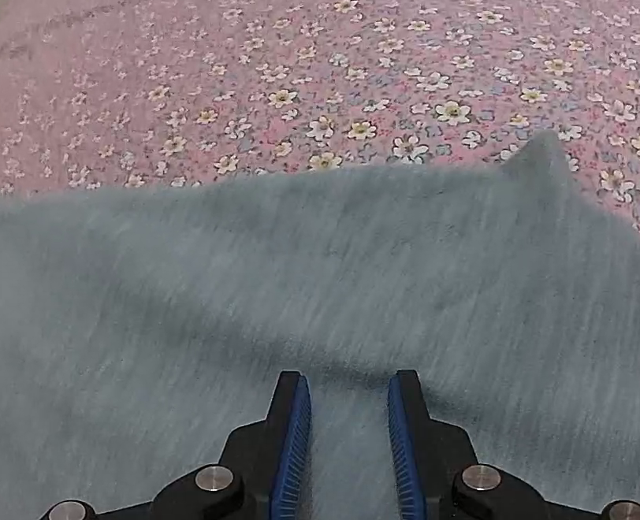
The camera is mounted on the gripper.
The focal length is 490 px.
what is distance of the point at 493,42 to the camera The point at 493,42 sits about 6.1 inches away.
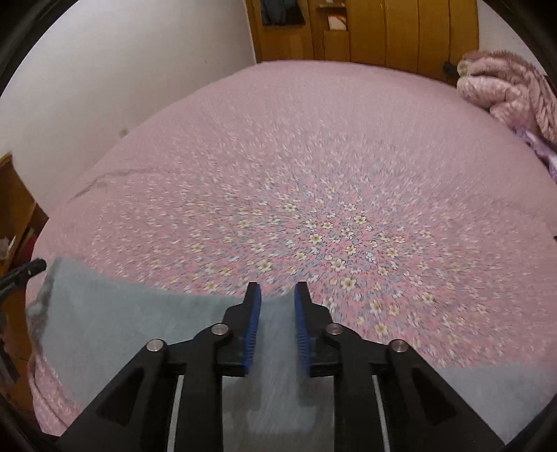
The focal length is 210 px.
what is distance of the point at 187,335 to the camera The point at 187,335 sits about 5.0 inches away.
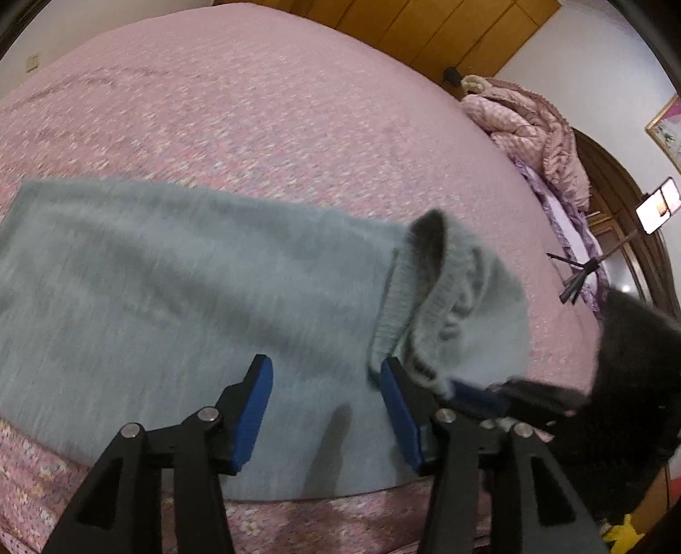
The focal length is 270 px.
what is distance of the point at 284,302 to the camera The point at 284,302 sits about 5.7 inches away.
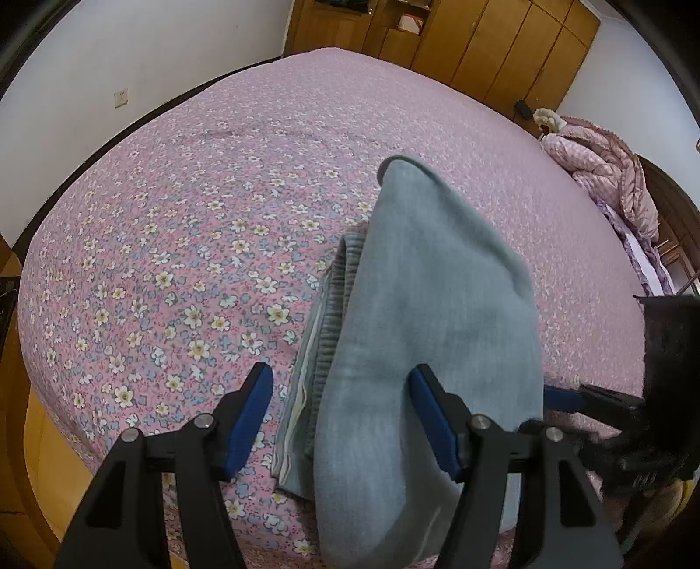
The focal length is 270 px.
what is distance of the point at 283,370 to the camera The point at 283,370 sits about 5.2 inches away.
